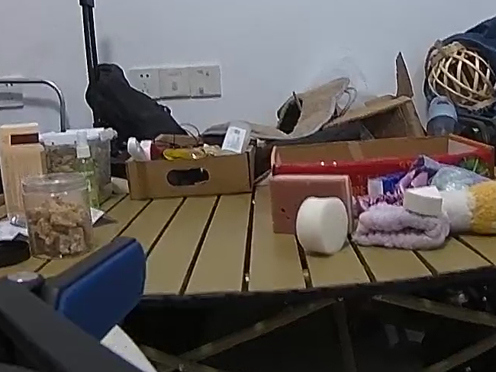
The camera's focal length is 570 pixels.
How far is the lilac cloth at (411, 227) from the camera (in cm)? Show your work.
Real span ≈ 10.1 cm
Opposite edges: (357, 222), (449, 231)
Span in pixels = sqrt((449 - 357)^2 + (231 - 222)^2) = 92 px
Distance = focal length * real span / span in pixels = 570 * 10.1 / 92 = 62.6 cm
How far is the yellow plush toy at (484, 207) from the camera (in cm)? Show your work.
Real span ≈ 5.9 cm
Opposite edges: (481, 182), (488, 234)
Span in pixels = sqrt((488 - 481)^2 + (234 - 182)^2) = 52 px
Distance = focal length * real span / span in pixels = 570 * 5.9 / 52 = 64.7 cm
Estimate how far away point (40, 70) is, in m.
1.497
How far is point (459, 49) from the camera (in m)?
1.498
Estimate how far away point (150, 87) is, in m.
1.545
